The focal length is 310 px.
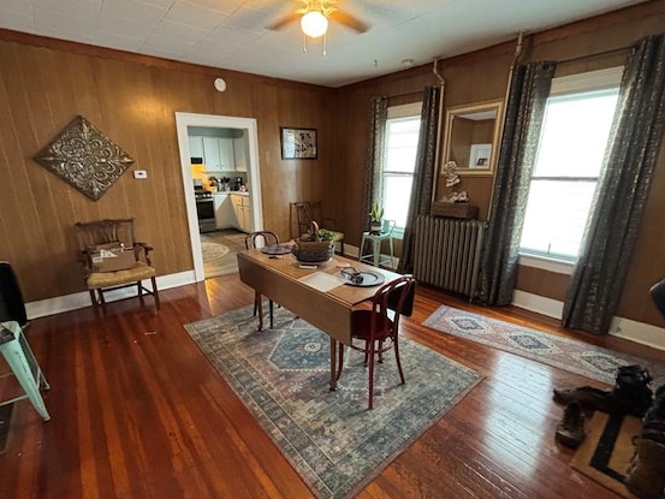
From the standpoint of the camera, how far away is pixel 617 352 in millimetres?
2471

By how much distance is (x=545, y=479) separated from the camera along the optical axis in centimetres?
148

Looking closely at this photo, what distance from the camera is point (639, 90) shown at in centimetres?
234

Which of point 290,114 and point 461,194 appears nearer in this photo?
point 461,194

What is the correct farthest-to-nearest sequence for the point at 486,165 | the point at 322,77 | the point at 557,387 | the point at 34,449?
1. the point at 322,77
2. the point at 486,165
3. the point at 557,387
4. the point at 34,449

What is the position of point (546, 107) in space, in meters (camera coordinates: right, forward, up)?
(1.89, 2.88, 1.25)

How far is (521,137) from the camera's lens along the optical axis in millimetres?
2909

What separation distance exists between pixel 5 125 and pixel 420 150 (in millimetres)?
4001

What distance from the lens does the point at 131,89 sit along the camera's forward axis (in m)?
3.17

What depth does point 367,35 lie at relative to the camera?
2792 mm

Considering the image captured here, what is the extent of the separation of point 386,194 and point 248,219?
296 centimetres

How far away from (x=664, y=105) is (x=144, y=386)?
13.3ft

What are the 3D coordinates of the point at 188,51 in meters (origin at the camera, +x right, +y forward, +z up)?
(-1.43, 3.07, 1.96)

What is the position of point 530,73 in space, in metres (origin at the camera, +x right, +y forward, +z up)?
(1.71, 2.81, 1.52)

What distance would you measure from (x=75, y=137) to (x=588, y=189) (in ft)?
15.4

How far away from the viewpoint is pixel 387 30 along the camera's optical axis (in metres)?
2.70

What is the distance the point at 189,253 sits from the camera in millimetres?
3848

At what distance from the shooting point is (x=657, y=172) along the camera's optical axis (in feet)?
7.92

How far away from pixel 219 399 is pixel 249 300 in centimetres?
156

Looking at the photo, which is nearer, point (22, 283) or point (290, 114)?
point (22, 283)

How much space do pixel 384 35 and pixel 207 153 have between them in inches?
190

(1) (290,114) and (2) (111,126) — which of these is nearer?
(2) (111,126)

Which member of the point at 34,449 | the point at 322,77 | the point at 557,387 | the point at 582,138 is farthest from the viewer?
the point at 322,77
